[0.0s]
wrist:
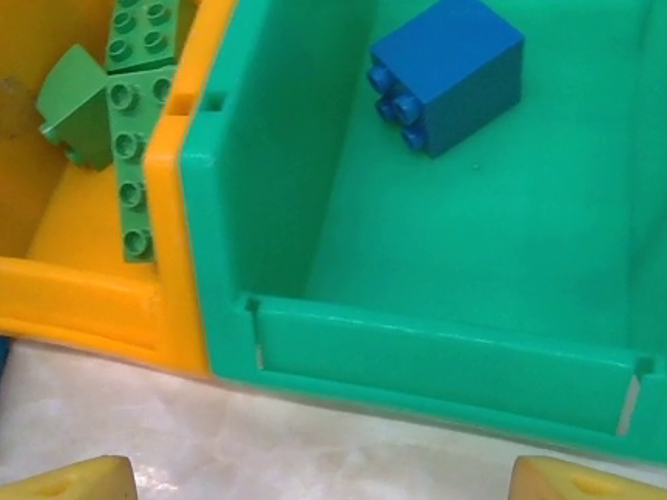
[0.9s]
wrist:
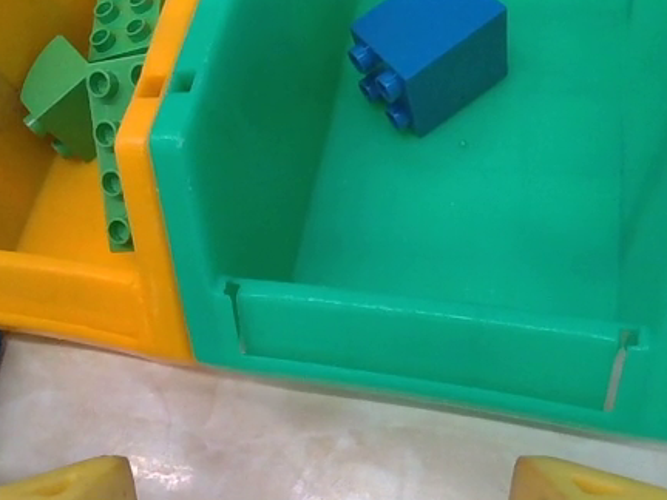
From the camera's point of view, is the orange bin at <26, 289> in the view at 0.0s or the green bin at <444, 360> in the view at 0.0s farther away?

orange bin

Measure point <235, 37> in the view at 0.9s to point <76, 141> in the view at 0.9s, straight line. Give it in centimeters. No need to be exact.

12

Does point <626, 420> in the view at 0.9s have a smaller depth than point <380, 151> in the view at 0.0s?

Yep

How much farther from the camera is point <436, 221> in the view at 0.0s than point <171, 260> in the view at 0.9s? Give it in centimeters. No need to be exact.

5

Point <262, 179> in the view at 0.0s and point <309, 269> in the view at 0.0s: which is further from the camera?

point <309, 269> in the view at 0.0s

